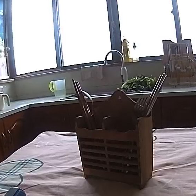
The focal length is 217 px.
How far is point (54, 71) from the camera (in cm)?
223.6
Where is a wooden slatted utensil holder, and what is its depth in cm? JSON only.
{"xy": [115, 154], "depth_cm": 42.1}
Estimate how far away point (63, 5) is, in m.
2.19
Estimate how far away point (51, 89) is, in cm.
196.6
